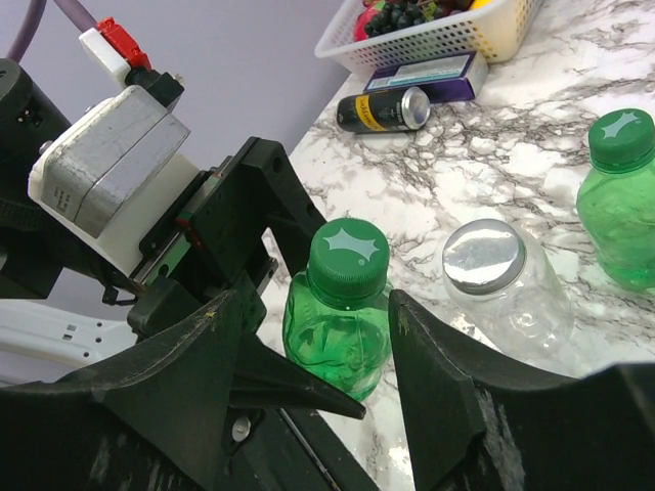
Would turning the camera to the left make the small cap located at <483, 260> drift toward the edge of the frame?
yes

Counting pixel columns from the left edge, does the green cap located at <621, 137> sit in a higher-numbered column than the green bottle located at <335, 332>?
yes

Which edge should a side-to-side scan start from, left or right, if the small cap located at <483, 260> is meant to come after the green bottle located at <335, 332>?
left

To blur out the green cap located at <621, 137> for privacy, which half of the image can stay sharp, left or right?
left

